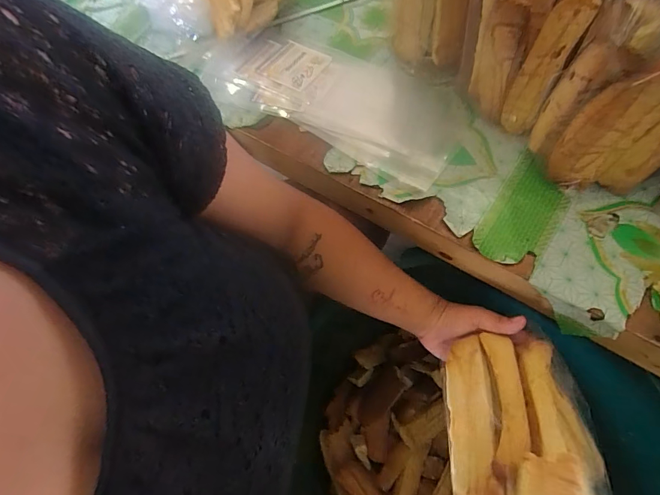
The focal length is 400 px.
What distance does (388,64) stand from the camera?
511mm

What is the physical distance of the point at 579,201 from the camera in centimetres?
39.2

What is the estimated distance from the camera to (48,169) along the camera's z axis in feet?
0.55

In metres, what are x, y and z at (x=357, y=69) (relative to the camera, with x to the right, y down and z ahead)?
(0.036, -0.223, 0.506)

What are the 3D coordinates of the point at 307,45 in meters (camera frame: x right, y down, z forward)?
(-0.027, -0.263, 0.530)

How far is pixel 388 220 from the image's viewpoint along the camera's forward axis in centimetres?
45.7

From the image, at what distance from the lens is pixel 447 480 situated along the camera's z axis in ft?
1.95

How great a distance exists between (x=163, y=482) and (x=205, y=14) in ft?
1.78

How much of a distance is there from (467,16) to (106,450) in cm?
45.5

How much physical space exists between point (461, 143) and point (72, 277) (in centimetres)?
39.2

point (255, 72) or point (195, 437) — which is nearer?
point (195, 437)

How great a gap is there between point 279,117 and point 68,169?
342 mm

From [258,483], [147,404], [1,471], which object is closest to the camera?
[1,471]

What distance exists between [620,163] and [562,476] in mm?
279

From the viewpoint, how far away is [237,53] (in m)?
0.53

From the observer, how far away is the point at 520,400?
1.074 feet

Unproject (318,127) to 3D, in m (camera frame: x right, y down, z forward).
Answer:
(-0.012, -0.139, 0.471)

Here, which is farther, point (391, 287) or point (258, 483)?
point (391, 287)

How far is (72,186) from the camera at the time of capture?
0.566ft

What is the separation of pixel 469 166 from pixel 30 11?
1.228 ft

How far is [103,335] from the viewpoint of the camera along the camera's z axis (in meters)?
0.18

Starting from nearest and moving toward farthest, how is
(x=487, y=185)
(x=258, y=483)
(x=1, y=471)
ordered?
1. (x=1, y=471)
2. (x=258, y=483)
3. (x=487, y=185)

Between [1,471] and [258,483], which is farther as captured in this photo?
[258,483]
